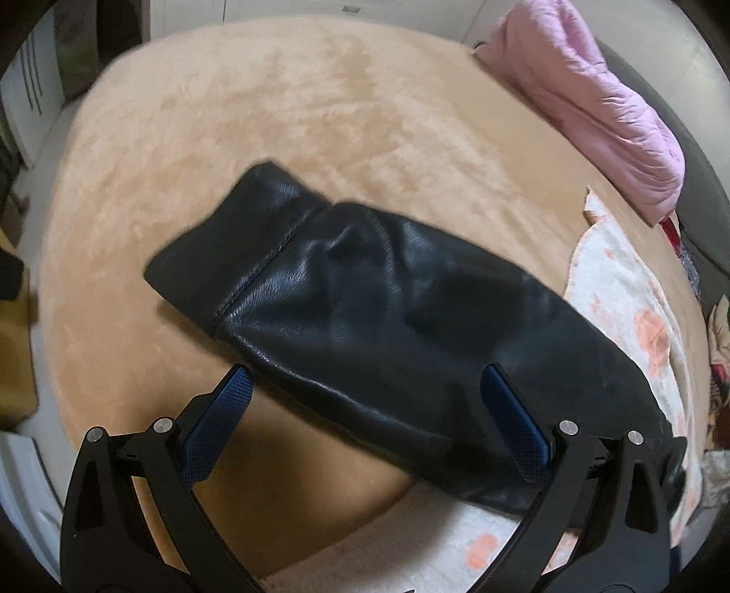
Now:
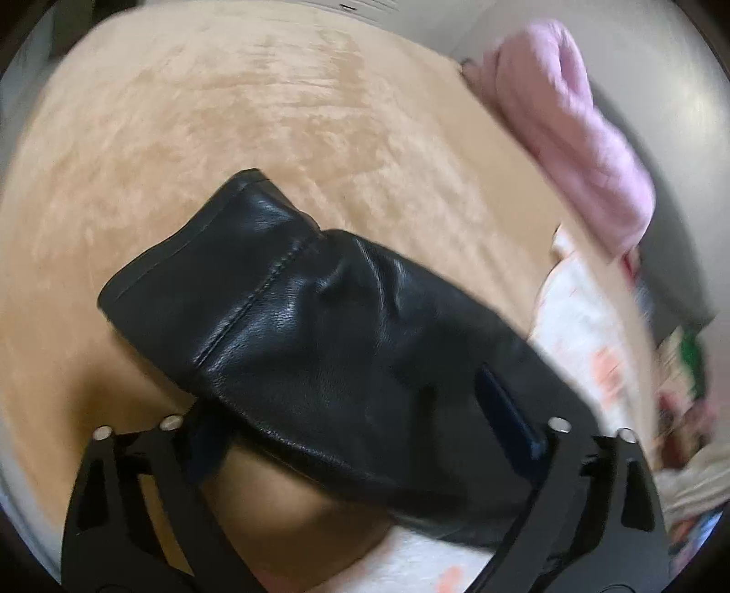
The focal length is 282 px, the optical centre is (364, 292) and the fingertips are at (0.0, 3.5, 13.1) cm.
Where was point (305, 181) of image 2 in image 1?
[325, 169]
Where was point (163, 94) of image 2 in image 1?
[188, 115]
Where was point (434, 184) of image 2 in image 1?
[450, 159]
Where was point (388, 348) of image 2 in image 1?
[401, 298]
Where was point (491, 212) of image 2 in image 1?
[513, 181]
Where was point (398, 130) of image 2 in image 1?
[411, 116]
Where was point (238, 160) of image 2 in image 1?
[262, 158]
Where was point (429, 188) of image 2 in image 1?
[445, 163]
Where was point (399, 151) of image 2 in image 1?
[412, 133]
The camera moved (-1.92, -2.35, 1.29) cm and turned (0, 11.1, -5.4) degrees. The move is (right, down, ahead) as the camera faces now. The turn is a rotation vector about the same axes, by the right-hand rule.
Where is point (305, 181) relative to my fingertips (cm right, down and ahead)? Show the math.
Match in image 1: (325, 169)
Lens distortion: small
Without the rotation = (325, 169) rotated by (0, -11.1, 5.4) degrees = (280, 158)
Parallax in x = 280 - 305 = -25 px
Pixels from centre = 280 - 364 = -84 px
Depth = (focal length * move right - pixels from centre * move ahead) / parallax = (282 * (-1.92) - (-84) * 1.29) / (-25) = (-541.44 - (-108.36)) / (-25) = -433.08 / (-25) = 17.3 cm
Right of the camera ≈ -3.9 cm
Down from the camera ≈ -7.3 cm
From the fingertips = (right, down, depth) - fingertips = (-3.9, -7.3, 17.3) - (0.0, 3.5, 13.1) = (-3.9, -10.8, 4.2) cm
Between the fingers? no
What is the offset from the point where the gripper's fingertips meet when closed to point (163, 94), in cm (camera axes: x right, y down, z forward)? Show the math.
Match in image 1: (188, 115)
Lens distortion: too large to triangulate
Estimated depth ≈ 14.3 cm
Right of the camera ≈ -16.7 cm
Down from the camera ≈ -16.4 cm
From the fingertips = (right, down, depth) - fingertips = (-16.7, -16.4, 14.3) - (0.0, 3.5, 13.1) = (-16.7, -19.9, 1.2) cm
Between the fingers? no
